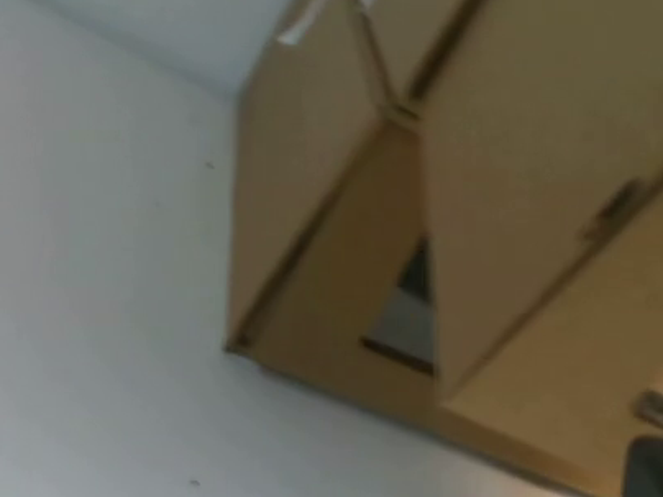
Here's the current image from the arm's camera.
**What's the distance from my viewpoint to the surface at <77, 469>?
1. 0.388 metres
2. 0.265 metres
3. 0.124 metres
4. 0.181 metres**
1.

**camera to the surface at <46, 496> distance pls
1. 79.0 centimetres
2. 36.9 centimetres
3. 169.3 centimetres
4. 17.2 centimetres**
2.

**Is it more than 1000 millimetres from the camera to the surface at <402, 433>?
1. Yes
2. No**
2.

